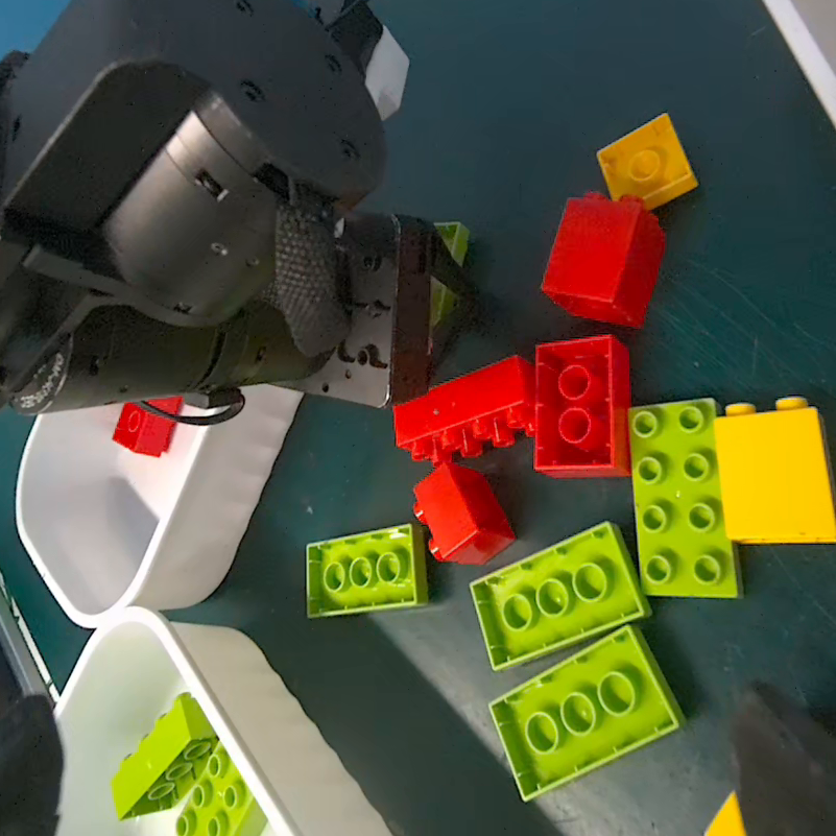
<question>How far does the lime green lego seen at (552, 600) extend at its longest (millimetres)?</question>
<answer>63 millimeters</answer>
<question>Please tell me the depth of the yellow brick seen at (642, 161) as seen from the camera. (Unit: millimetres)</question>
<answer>295 millimeters</answer>
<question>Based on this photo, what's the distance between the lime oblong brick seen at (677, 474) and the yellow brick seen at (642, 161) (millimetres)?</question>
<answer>122 millimeters</answer>
